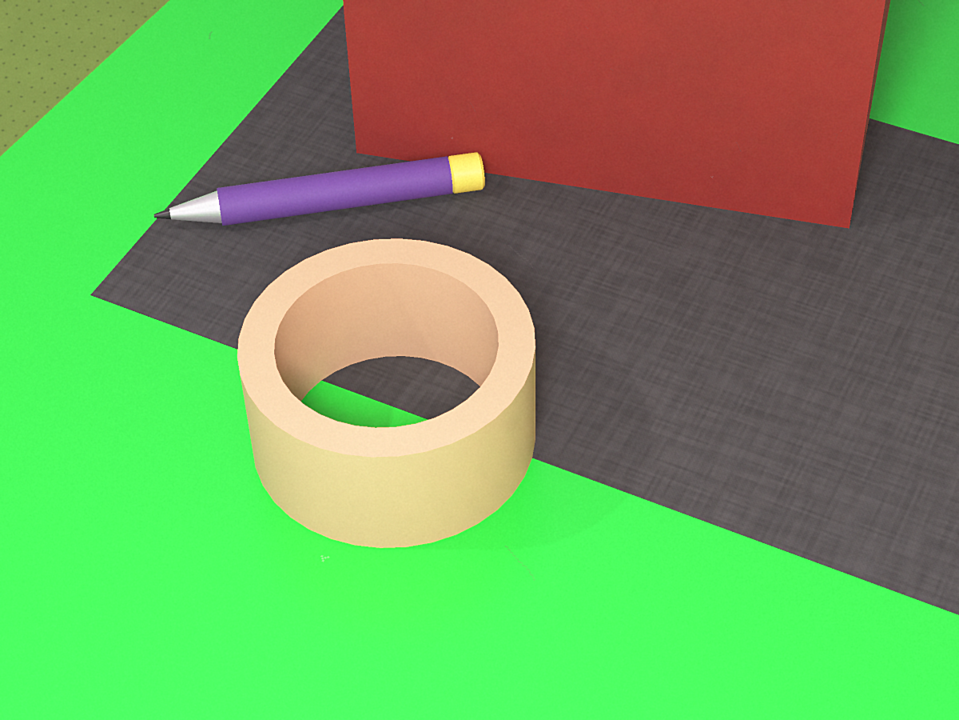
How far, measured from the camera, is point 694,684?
635mm

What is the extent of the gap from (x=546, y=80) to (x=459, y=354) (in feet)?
0.38

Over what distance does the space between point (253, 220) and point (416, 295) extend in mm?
101

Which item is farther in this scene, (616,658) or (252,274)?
(252,274)

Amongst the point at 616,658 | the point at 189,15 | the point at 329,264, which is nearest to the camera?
the point at 616,658

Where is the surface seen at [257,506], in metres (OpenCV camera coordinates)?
(-0.077, 0.050, 0.688)

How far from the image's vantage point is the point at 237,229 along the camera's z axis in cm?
78.1

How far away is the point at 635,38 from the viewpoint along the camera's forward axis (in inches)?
28.83

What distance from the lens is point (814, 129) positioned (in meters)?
0.74

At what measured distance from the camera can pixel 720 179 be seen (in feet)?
2.53

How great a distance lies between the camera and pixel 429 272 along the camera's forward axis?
69.8 centimetres

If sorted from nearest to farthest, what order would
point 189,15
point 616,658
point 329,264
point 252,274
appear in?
1. point 616,658
2. point 329,264
3. point 252,274
4. point 189,15

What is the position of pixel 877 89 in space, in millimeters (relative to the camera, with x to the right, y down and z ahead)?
(166, -113, 831)

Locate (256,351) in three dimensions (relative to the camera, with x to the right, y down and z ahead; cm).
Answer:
(-7.5, -0.3, 67.1)

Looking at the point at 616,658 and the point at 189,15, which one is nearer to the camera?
the point at 616,658

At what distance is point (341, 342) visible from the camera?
72.1 cm

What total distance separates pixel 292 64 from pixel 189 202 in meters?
0.10

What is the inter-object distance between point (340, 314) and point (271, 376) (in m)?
0.06

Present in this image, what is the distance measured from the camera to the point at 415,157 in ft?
2.64

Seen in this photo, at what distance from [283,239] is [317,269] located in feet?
0.27

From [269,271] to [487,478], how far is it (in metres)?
0.15

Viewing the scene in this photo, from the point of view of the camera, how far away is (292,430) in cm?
64.7
